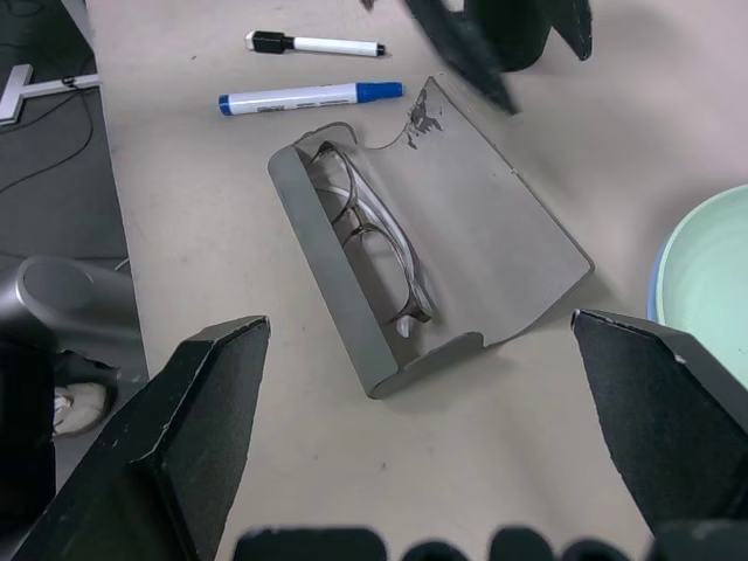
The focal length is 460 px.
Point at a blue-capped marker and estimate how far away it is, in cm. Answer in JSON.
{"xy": [320, 96], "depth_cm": 31.7}
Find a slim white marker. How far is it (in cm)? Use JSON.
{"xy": [261, 41], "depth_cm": 35.7}
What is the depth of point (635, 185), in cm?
27.5
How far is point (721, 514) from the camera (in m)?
0.061
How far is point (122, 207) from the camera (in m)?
0.302
